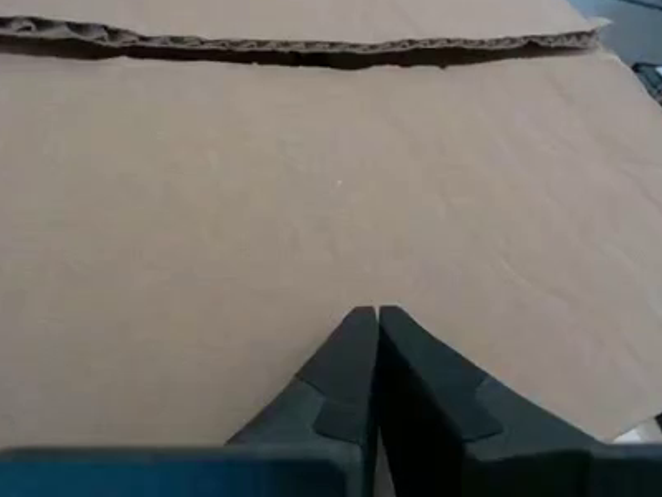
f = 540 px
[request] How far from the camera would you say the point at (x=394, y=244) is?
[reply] About 0.13 metres
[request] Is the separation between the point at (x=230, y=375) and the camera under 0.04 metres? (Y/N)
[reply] N
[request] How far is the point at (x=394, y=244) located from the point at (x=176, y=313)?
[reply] About 0.05 metres
